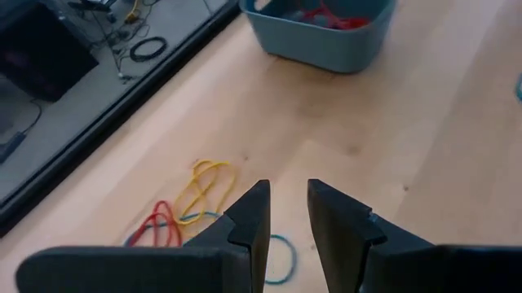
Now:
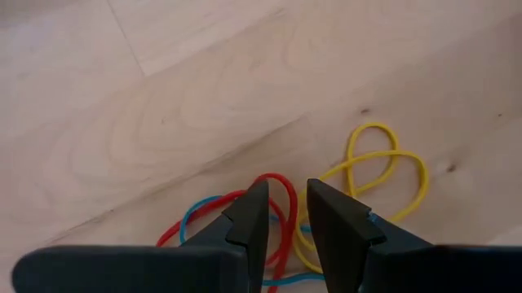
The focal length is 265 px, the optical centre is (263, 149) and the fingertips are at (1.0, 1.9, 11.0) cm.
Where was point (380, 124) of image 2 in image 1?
[205, 158]
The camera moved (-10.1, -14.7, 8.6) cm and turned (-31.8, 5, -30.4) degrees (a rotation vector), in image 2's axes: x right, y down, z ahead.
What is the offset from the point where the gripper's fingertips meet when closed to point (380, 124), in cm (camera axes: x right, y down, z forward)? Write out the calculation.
Match in image 1: (205, 158)
Lens distortion: small
With the camera's turn undone = (205, 158) rotated by (31.8, -5, 30.4) degrees = (216, -45)
Shift in y = -45 - 124 = -169 px
Pixels from centre = -45 - 149 = -194 px
Depth = (focal length * move down - pixels from centre * move ahead) / shift = (265 * (-14.7) - (-194) * 8.6) / (-169) = (-3895.5 - (-1668.4)) / (-169) = -2227.1 / (-169) = 13.2 cm
Right of the camera = (x - centre x) * depth / focal length = (380 - 263) * 13.2 / 265 = 5.8 cm
Down from the camera = (y - centre y) * depth / focal length = (124 - 149) * 13.2 / 265 = -1.2 cm
From the fingertips = (right, down, depth) - fingertips = (5.8, -1.2, 13.2) - (1.0, 1.9, 11.0) = (4.8, -3.1, 2.2) cm
If I closed now, would that point be between the fingertips? no
